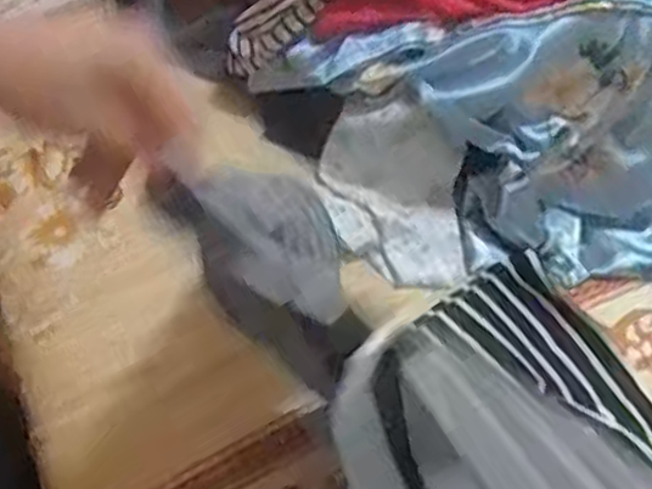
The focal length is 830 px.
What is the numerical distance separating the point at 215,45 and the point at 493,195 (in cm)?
27.5

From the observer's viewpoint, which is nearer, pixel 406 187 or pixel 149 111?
pixel 149 111

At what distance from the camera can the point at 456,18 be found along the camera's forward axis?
0.688m

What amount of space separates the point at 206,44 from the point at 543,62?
293 millimetres

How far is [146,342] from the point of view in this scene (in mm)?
643

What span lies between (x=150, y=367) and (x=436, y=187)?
299 mm

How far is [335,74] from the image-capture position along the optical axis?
70.3cm

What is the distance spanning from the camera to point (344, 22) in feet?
2.259

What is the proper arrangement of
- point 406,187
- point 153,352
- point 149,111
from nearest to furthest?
point 149,111 < point 153,352 < point 406,187

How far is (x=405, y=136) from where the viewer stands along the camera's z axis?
73.3 cm

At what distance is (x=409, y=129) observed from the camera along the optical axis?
73.0 centimetres

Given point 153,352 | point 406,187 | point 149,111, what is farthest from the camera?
point 406,187

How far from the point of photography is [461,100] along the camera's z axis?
68.9cm

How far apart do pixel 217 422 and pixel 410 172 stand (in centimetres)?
28.0

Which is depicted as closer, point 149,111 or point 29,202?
point 149,111

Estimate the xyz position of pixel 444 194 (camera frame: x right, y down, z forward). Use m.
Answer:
(0.102, -0.047, 0.763)

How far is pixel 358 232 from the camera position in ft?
2.332

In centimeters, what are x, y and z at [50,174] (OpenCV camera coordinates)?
(-24.5, -6.1, 70.5)

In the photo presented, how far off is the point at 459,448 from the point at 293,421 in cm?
31.7

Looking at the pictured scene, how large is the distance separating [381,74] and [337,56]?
4.0 cm

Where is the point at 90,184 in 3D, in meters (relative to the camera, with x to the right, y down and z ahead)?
(-0.206, -0.052, 0.701)

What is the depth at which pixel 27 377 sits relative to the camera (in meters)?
0.618
